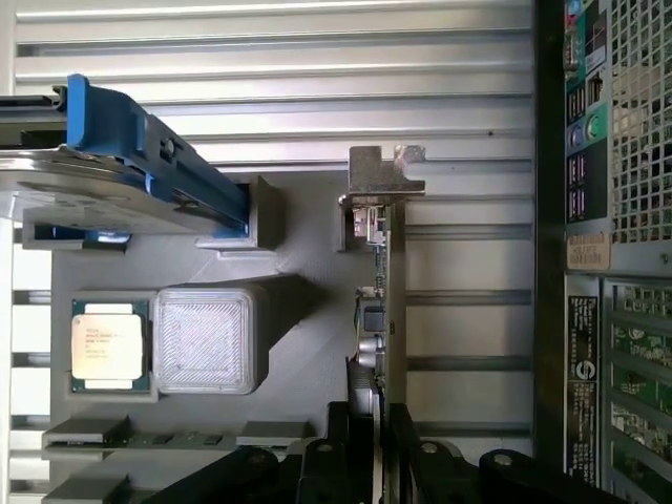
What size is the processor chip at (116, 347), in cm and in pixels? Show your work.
Real span ~ 4.0 cm
Edge pixels: (71, 347), (142, 347)
Apparent span = 142 - 71 = 71 px
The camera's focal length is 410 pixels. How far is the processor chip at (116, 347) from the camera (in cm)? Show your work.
Depth = focal length * real span / apparent span = 410 * 4.0 / 71 = 23.1 cm
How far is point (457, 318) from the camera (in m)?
0.238
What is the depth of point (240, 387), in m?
0.098
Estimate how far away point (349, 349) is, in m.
0.236
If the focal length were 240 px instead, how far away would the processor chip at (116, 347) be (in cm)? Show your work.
Depth = focal length * real span / apparent span = 240 * 4.0 / 71 = 13.5 cm
